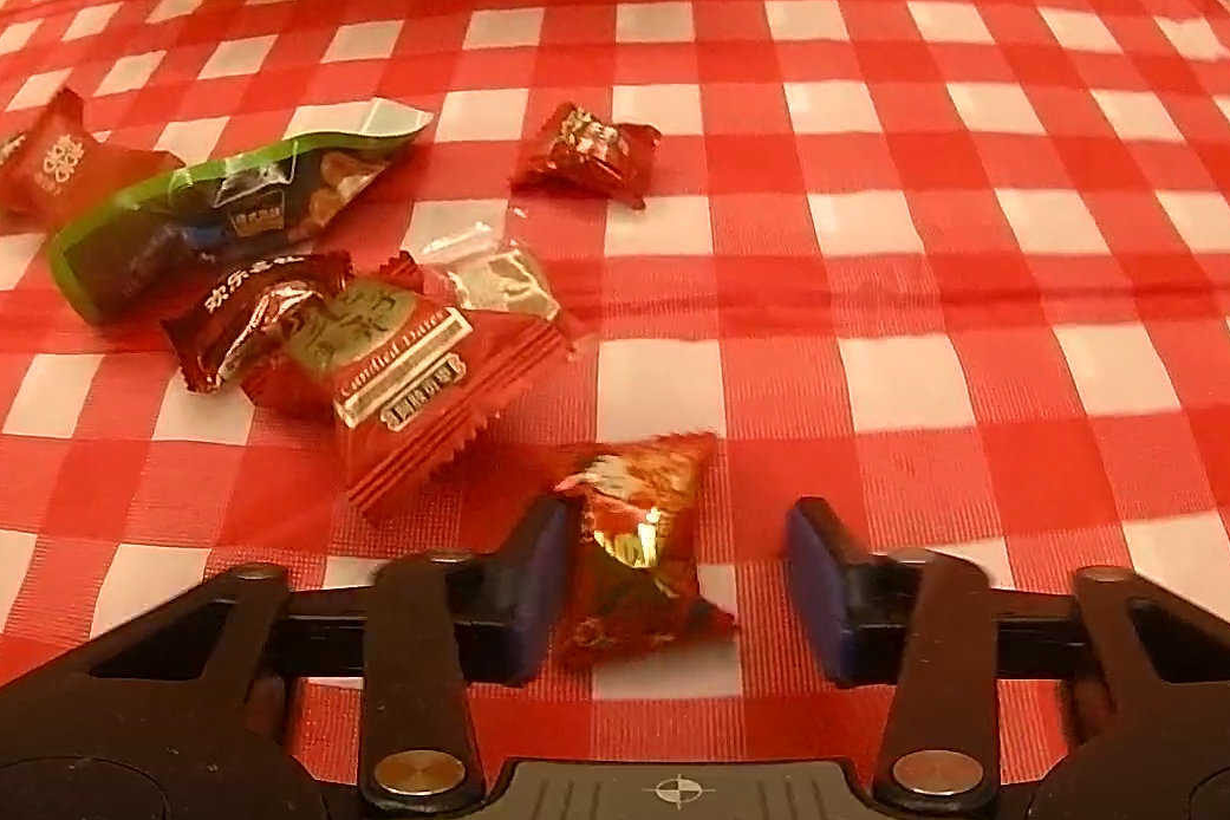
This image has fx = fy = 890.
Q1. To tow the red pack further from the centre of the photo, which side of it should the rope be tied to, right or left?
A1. left

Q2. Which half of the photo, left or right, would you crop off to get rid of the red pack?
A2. left

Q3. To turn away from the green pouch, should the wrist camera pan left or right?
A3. right

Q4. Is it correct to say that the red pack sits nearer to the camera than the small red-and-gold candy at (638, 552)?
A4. no

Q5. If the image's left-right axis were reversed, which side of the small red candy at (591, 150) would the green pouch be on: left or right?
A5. right

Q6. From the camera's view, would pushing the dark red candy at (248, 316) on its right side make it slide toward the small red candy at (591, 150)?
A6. no

